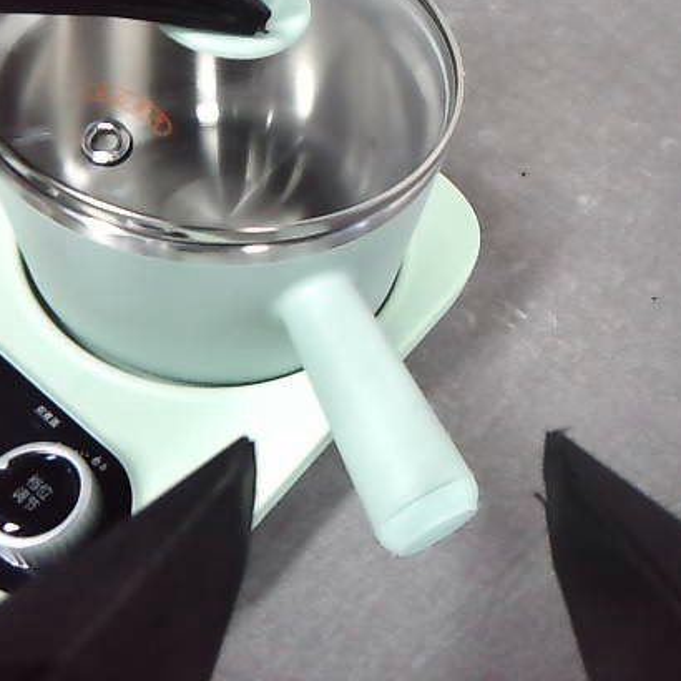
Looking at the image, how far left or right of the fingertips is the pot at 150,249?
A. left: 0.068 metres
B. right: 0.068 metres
A

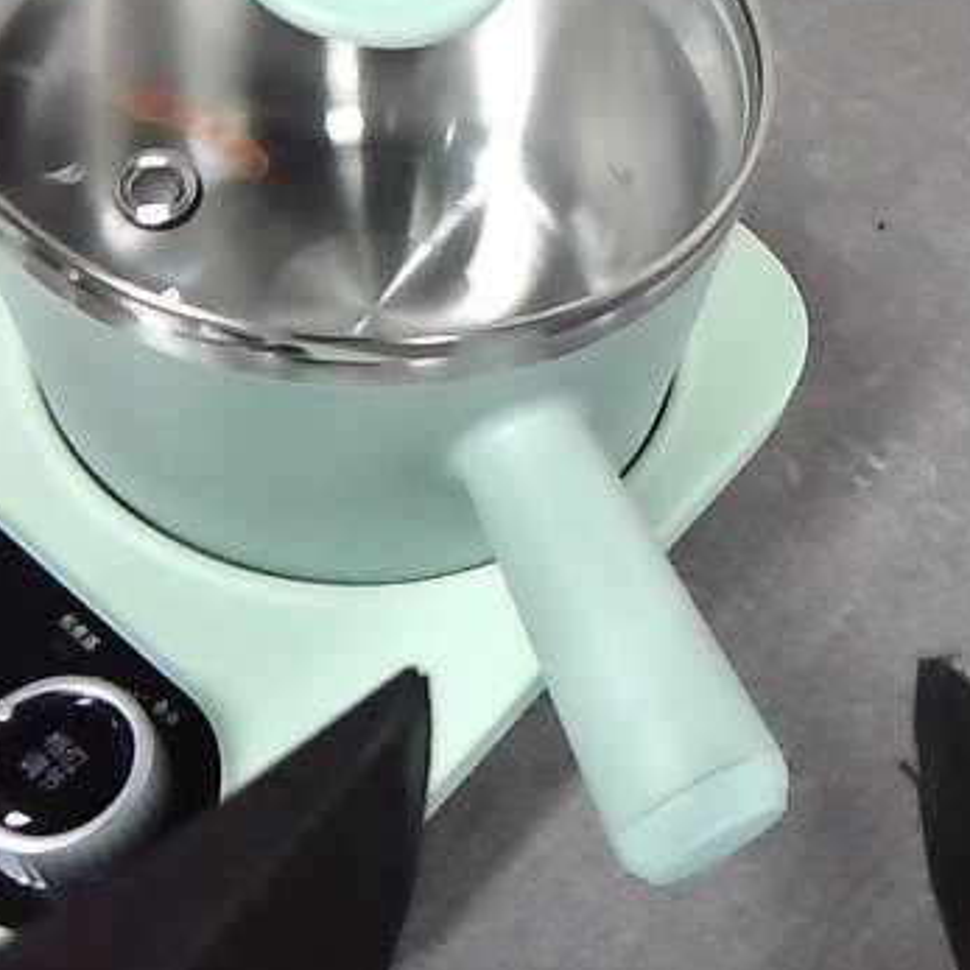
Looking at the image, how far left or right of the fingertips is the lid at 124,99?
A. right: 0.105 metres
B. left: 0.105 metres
B

